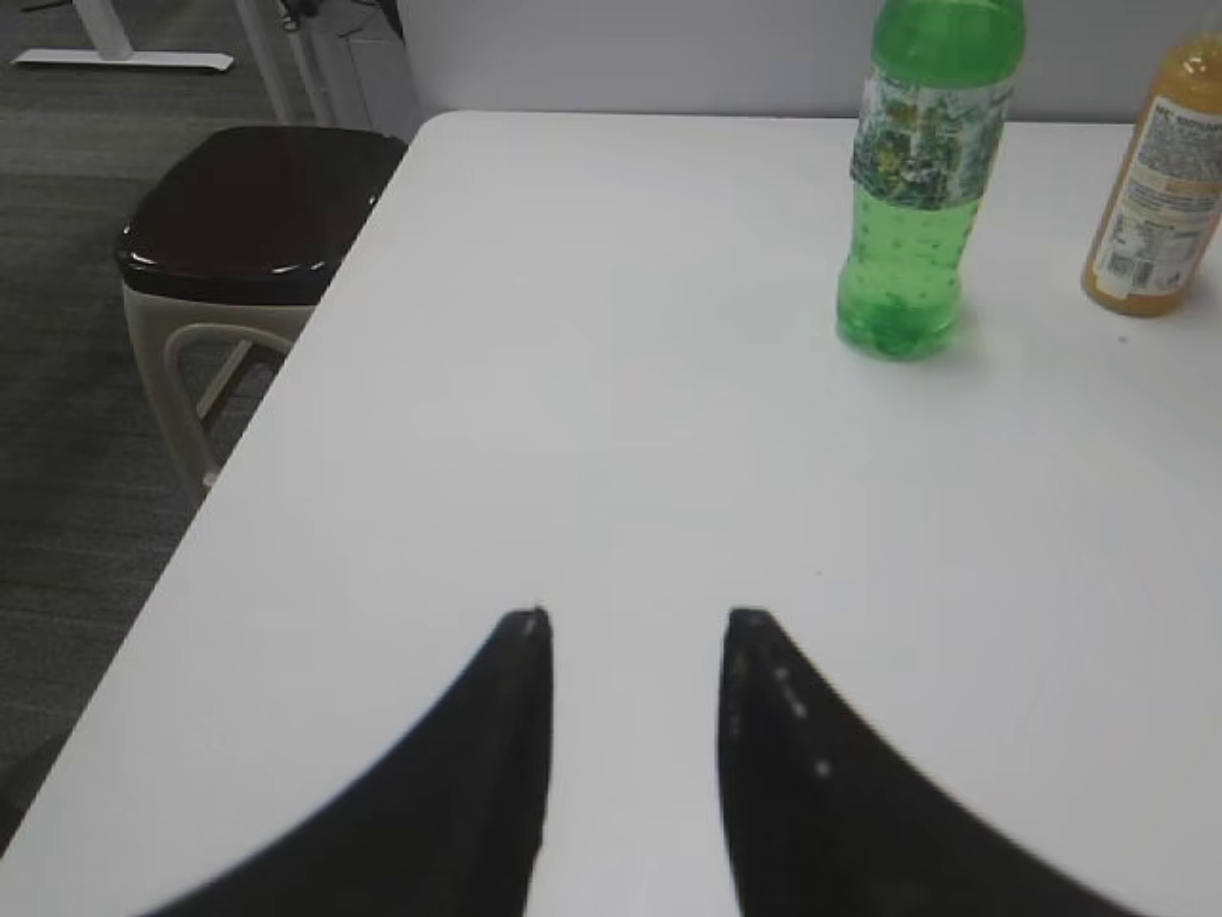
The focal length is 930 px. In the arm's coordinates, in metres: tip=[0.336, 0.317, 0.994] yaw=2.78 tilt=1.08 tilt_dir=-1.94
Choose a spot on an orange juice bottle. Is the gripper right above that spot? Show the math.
Orange juice bottle: pixel (1161, 182)
Going straight down, the gripper lands: below the picture
Offset right in the picture ≈ 0.250 m
Offset up in the picture ≈ 0.321 m
Picture right, in the arm's axes = (cos(yaw), sin(yaw)) = (cos(2.78), sin(2.78)) = (-0.935, 0.354)
Picture up, in the arm's axes = (-sin(yaw), cos(yaw)) = (-0.354, -0.935)
Move = offset right × picture right + offset up × picture up = 0.250 × (-0.935, 0.354) + 0.321 × (-0.354, -0.935) = (-0.347, -0.212) m
Goal = tip + move = (0.336, 0.317) + (-0.347, -0.212) = (-0.011, 0.105) m
Distance to move = √((-0.347)² + (-0.212)²) = 0.407 m
Lined up (within 0.02 m)? 0.407 ≥ 0.02, so no
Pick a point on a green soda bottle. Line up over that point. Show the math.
Green soda bottle: pixel (919, 182)
Going straight down, the gripper lands: below the picture
Offset right in the picture ≈ 0.127 m
Offset up in the picture ≈ 0.291 m
Picture right, in the arm's axes = (cos(yaw), sin(yaw)) = (cos(2.78), sin(2.78)) = (-0.935, 0.354)
Picture up, in the arm's axes = (-sin(yaw), cos(yaw)) = (-0.354, -0.935)
Move = offset right × picture right + offset up × picture up = 0.127 × (-0.935, 0.354) + 0.291 × (-0.354, -0.935) = (-0.222, -0.227) m
Goal = tip + move = (0.336, 0.317) + (-0.222, -0.227) = (0.114, 0.090) m
Distance to move = √((-0.222)² + (-0.227)²) = 0.318 m
Lined up to begin with (within 0.02 m)? 0.318 ≥ 0.02, so no
